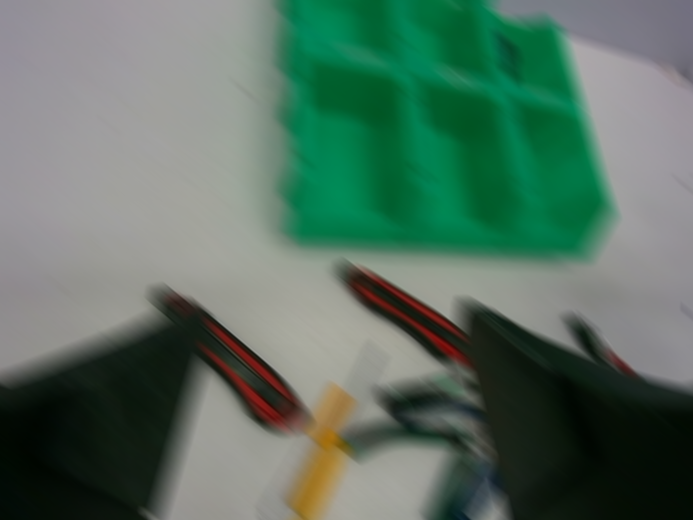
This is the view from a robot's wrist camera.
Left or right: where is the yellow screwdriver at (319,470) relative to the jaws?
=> In this image, the yellow screwdriver at (319,470) sits on the gripper's left.
